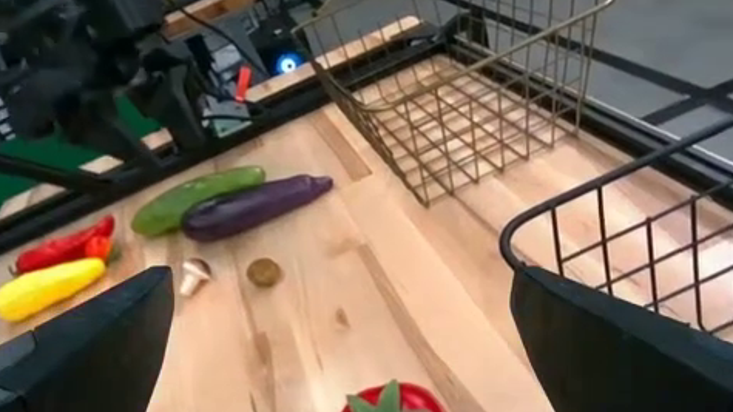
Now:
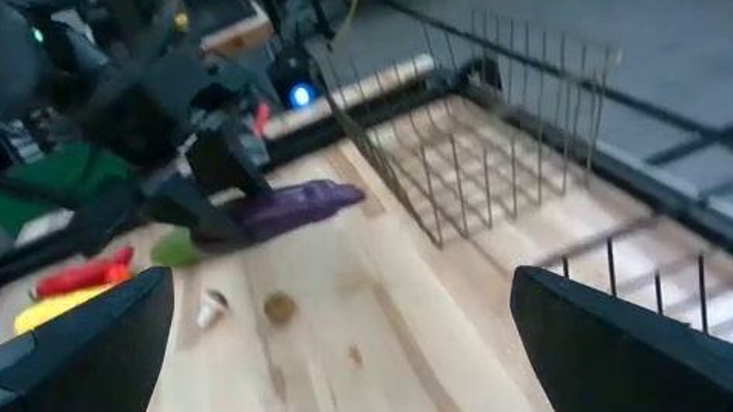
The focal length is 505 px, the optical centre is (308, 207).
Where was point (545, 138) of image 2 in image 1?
[533, 93]
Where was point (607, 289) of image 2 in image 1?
[597, 248]
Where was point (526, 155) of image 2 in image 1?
[514, 111]
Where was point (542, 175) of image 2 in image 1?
[530, 130]
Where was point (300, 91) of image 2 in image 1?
[286, 61]
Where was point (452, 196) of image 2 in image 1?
[438, 154]
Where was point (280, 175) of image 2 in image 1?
[263, 141]
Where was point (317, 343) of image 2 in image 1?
[301, 306]
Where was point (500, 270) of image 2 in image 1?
[486, 226]
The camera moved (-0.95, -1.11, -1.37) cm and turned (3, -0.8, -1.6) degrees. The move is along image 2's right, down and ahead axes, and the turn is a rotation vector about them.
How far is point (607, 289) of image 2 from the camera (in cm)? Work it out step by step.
Same point in image 1: (597, 248)
Lens distortion: small
With the camera's turn undone = (597, 248) rotated by (-3, 0.8, 1.6) degrees = (607, 283)
Disparity in y = 283 - 289 = -6 px, too small to triangulate
Depth by eye: about 37.0 cm
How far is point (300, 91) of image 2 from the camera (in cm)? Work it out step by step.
Same point in image 1: (286, 61)
Lens distortion: small
With the camera's turn undone = (286, 61) rotated by (-3, 0.8, 1.6) degrees = (297, 89)
Disparity in x = 297 - 300 = -3 px, too small to triangulate
Depth by eye: about 227.1 cm
